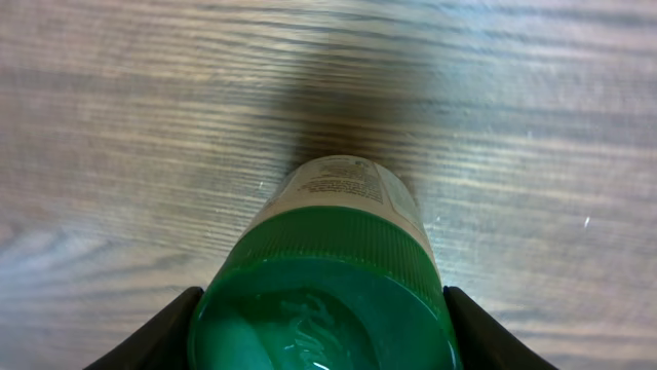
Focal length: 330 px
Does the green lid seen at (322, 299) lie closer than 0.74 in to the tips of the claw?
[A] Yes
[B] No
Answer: [B] No
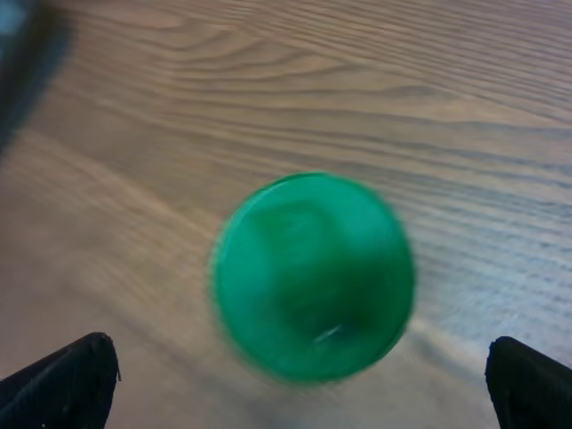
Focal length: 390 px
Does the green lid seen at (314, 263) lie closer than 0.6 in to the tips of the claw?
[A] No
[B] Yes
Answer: [A] No
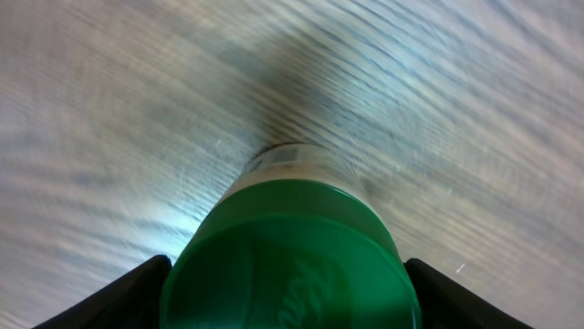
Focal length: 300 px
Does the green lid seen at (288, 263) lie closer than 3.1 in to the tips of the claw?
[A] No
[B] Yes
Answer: [B] Yes
